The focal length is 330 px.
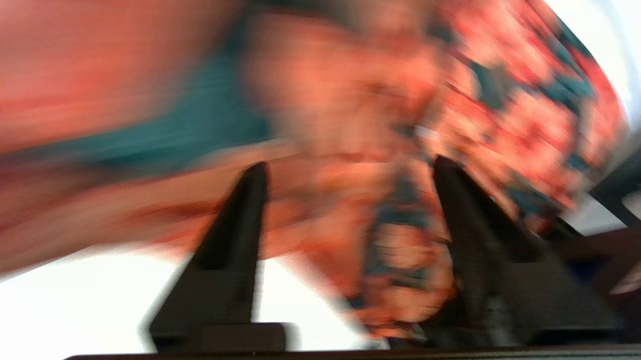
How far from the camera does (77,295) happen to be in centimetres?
35.4

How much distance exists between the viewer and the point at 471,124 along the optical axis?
389 millimetres

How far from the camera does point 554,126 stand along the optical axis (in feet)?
1.302

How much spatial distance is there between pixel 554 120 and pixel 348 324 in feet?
1.150

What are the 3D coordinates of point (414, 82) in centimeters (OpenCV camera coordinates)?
(10.5, -11.5, 37.3)

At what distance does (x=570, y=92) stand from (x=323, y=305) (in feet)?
1.287

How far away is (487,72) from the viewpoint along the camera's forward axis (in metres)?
0.393

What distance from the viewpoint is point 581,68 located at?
1.312ft

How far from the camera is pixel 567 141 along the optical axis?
401mm

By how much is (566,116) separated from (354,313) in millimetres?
351

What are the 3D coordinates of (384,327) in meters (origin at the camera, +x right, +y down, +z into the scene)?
(0.074, 0.173, 0.387)

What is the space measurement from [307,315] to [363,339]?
0.074 metres

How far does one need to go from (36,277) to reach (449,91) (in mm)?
510

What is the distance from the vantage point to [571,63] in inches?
15.68

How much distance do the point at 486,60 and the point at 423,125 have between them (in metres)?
0.114

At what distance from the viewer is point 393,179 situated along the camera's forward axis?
0.371 meters

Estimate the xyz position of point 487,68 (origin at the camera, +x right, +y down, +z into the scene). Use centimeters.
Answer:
(19.8, -13.8, 39.3)

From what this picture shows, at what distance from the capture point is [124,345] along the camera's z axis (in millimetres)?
351
